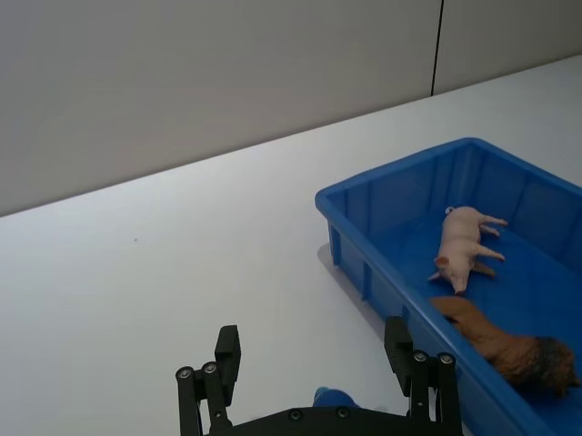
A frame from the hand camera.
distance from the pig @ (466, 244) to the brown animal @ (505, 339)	8.4 cm.
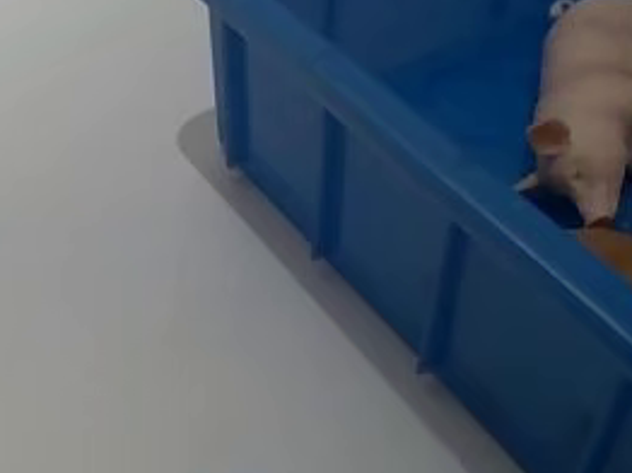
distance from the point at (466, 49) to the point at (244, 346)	13.8 cm.
